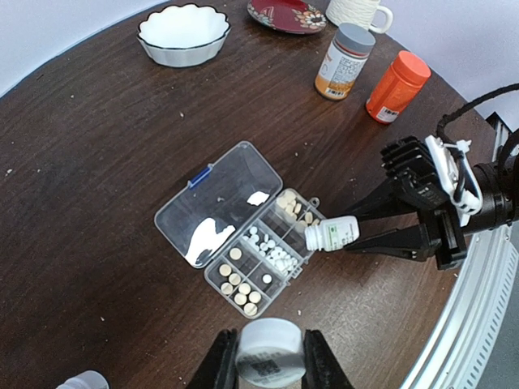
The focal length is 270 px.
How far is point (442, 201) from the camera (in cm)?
15.0
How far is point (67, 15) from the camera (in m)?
0.31
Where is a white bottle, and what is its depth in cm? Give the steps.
Pixel: (336, 232)
Edges: (306, 239), (359, 230)
Span in the image = sqrt((359 - 306)^2 + (239 - 230)^2) = 54 px
Physical span ≈ 4.8 cm
Depth = focal length * physical span / span in the image = 270 * 4.8 / 54 = 24.0 cm
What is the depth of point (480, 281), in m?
0.30
